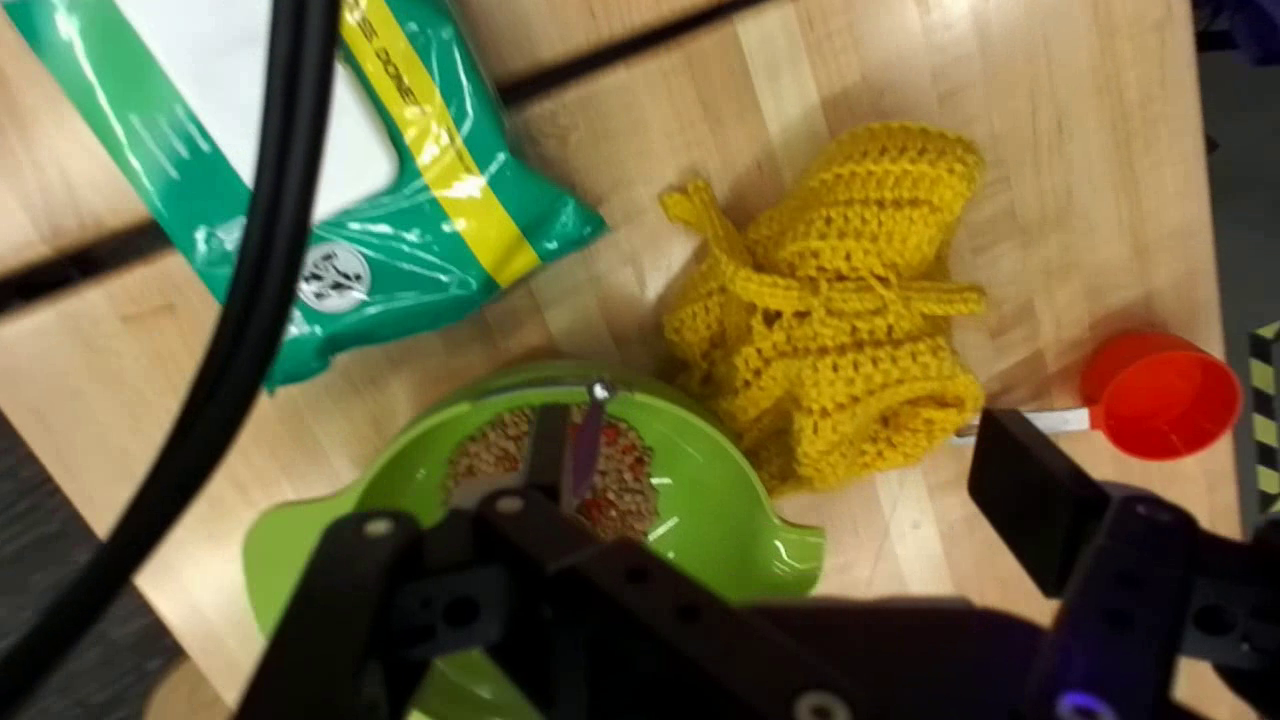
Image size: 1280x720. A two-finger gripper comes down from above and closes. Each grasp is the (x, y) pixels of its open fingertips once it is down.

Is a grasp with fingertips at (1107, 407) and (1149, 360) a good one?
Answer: No

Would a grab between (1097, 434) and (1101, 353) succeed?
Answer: No

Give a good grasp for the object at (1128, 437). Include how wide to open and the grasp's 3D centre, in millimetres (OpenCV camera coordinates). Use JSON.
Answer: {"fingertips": [[1079, 447], [1179, 316]], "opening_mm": 85, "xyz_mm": [264, 13, 400]}

